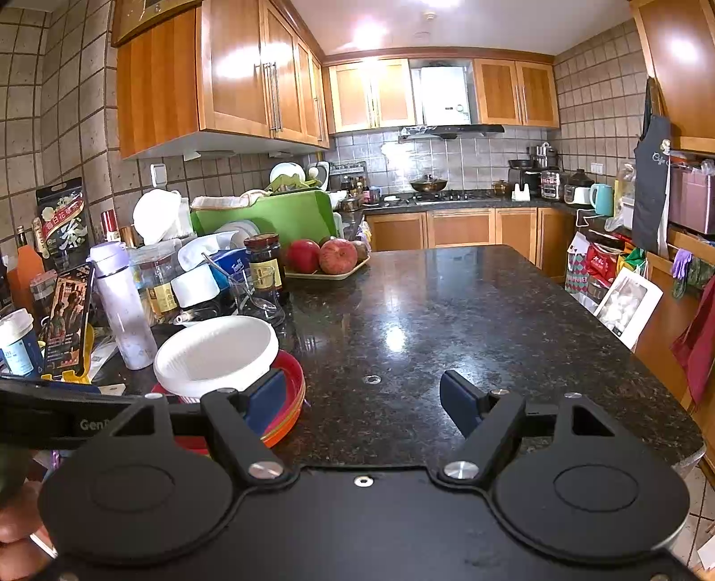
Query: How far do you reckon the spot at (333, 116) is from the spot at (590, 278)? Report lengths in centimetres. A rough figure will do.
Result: Approximately 246cm.
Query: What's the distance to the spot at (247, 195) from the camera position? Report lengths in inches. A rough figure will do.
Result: It's about 31in away.
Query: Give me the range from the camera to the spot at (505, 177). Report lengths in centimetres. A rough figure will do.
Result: I'd say 301cm.
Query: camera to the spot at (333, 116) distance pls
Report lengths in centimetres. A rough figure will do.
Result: That's 262cm.
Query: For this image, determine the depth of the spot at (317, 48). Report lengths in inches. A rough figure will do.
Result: I'd estimate 82in.
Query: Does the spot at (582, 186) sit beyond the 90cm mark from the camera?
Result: Yep.
